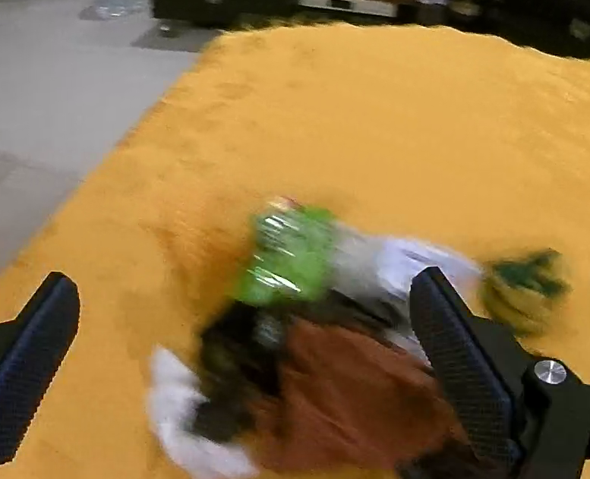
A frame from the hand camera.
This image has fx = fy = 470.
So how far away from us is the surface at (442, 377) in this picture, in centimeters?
~9.8 cm
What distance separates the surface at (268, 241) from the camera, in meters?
~0.234 m
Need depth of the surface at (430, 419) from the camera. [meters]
~0.163 m
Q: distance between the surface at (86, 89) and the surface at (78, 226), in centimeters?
~110.7 cm
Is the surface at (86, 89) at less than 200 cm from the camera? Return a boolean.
true
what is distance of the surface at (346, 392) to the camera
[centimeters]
~17.1 cm
